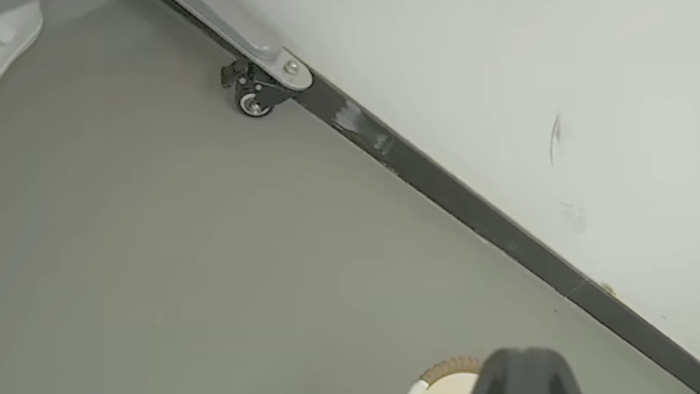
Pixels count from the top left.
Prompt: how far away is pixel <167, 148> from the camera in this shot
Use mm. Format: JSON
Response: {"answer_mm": 723}

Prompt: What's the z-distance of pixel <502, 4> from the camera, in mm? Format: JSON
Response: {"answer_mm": 689}

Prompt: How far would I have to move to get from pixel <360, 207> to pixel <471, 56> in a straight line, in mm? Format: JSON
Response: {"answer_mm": 209}

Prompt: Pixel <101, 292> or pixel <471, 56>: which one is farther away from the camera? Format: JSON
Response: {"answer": "pixel <471, 56>"}

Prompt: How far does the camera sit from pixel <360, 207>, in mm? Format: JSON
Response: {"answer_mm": 786}

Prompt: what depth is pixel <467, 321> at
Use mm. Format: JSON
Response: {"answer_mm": 744}

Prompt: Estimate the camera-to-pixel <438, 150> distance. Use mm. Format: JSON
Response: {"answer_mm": 817}

